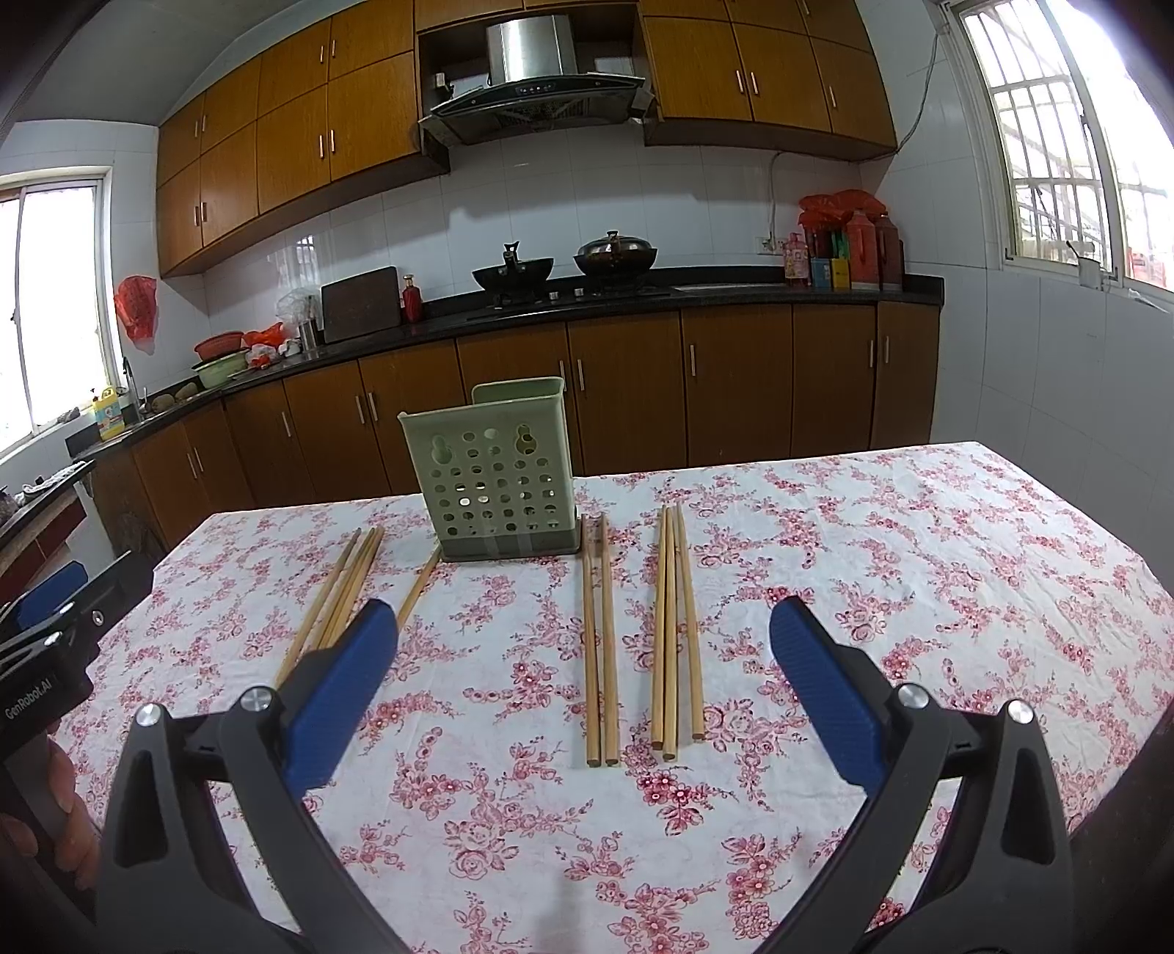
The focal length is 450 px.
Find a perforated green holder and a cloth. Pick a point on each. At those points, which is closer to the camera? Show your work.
Perforated green holder: pixel (491, 461), depth ≈ 36.0 cm
Cloth: pixel (462, 806), depth ≈ 18.6 cm
Depths: 18.6 < 36.0
Answer: cloth
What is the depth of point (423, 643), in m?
0.305
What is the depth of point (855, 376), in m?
1.500
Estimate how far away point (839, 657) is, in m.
0.079
